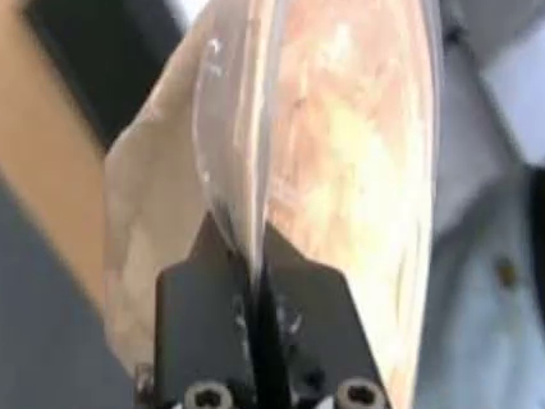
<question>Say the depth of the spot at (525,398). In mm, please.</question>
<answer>Its depth is about 1161 mm.</answer>
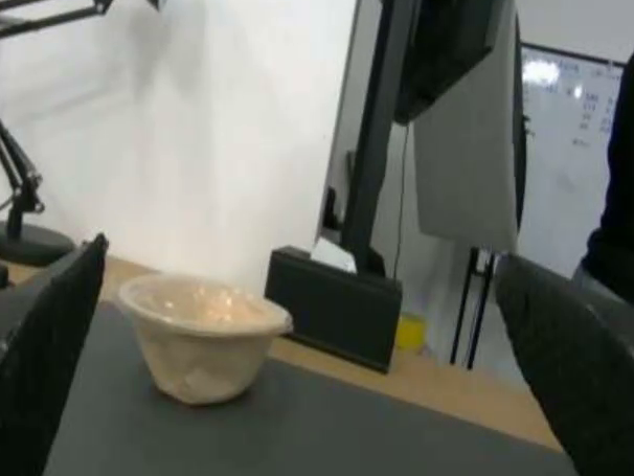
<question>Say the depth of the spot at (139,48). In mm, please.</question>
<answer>Its depth is about 946 mm.</answer>
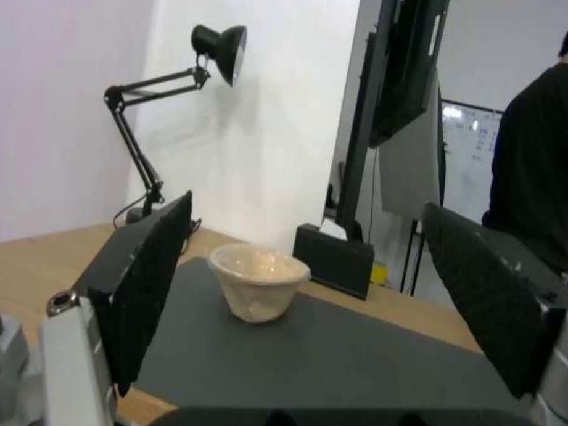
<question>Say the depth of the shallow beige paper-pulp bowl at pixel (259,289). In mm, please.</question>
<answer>Its depth is about 449 mm.</answer>
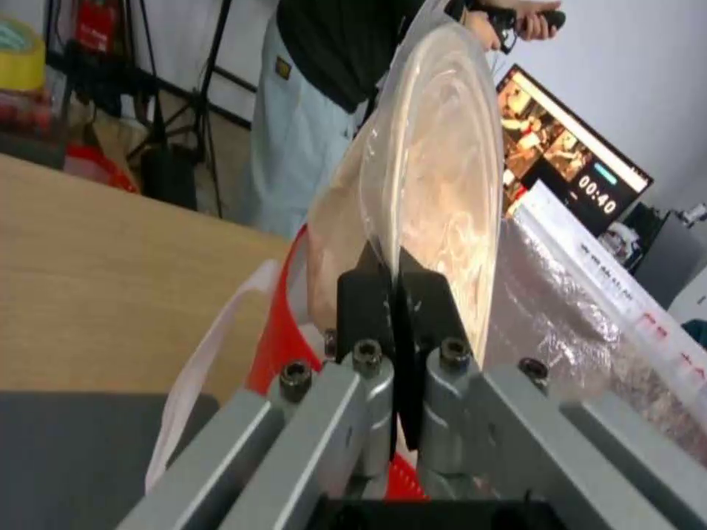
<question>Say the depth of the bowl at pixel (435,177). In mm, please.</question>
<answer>Its depth is about 178 mm.</answer>
